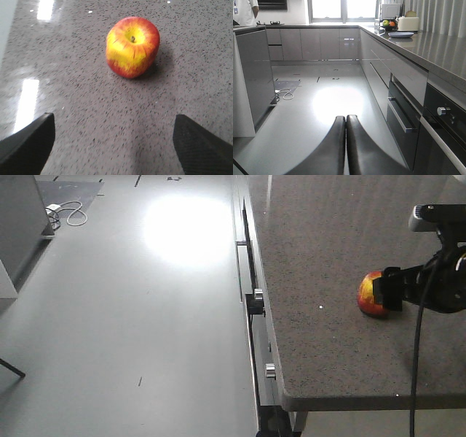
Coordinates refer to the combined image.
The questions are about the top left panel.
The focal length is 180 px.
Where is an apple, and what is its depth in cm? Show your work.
Location: (133, 46)
Edge pixels: (117, 73), (145, 18)
Span in the image = √((145 - 117)² + (73 - 18)²) = 62 px
Physical span ≈ 7.4 cm
Depth = focal length × physical span / span in the image = 180 × 7.4 / 62 = 21.5 cm
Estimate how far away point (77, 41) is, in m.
0.29
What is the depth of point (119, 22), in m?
0.21
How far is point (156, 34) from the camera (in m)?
0.20
